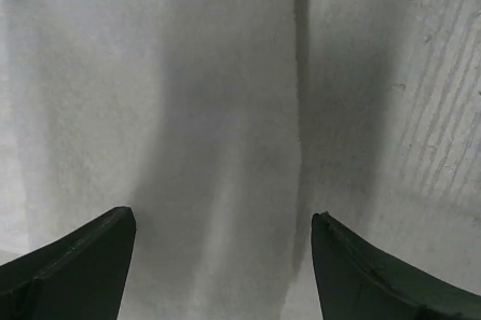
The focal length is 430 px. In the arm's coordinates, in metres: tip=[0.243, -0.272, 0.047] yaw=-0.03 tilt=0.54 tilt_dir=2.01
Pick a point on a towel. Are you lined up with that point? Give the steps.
Towel: pixel (149, 81)
Going straight down, the gripper lands at: (242, 187)
Error right in the image ≈ -0.037 m
Error up in the image ≈ 0.042 m
Image right, in the arm's axes = (cos(yaw), sin(yaw)) = (cos(-0.03), sin(-0.03)) = (1.000, -0.030)
Image up, in the arm's axes = (-sin(yaw), cos(yaw)) = (0.030, 1.000)
Move = error right × image right + error up × image up = -0.037 × (1.000, -0.030) + 0.042 × (0.030, 1.000) = (-0.036, 0.043) m
Target = tip + move = (0.243, -0.272) + (-0.036, 0.043) = (0.207, -0.229) m
Distance to move = √((-0.036)² + 0.043²) = 0.056 m
Lined up (within 0.02 m)? 0.056 ≥ 0.02, so no
